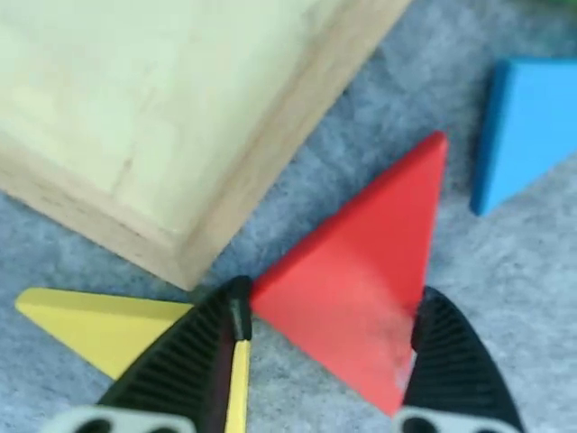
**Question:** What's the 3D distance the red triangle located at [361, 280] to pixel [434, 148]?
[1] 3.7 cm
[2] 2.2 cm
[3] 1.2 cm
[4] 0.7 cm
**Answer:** 1

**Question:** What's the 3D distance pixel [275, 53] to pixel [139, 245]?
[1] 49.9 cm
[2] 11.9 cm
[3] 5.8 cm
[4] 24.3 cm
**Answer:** 3

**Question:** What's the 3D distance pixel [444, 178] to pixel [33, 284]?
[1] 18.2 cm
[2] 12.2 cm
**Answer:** 2

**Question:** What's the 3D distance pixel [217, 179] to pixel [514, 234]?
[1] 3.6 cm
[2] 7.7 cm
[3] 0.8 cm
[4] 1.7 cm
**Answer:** 2

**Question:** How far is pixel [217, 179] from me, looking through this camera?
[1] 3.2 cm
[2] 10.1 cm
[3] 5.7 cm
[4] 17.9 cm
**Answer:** 2

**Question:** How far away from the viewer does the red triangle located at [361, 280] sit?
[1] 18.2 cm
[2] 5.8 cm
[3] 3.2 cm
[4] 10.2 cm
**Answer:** 4

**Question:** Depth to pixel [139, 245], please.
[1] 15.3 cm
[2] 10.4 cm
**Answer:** 2

